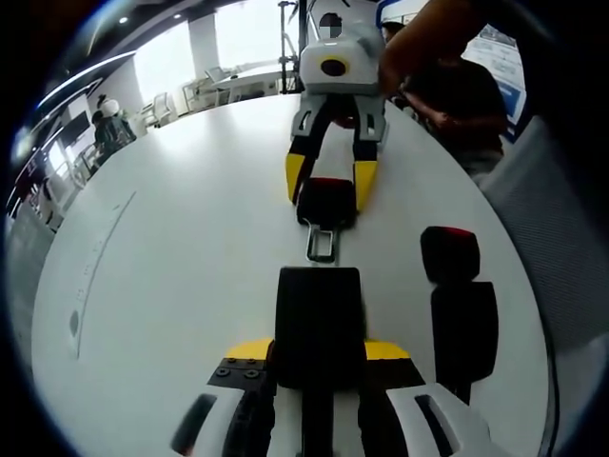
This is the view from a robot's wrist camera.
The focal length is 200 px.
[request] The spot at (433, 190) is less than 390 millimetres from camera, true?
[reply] yes
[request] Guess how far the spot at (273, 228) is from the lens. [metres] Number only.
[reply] 0.182
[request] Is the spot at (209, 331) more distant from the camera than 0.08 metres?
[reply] yes
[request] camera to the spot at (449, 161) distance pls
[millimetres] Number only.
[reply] 263
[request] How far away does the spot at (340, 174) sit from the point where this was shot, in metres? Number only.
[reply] 0.227
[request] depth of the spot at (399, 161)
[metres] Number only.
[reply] 0.249
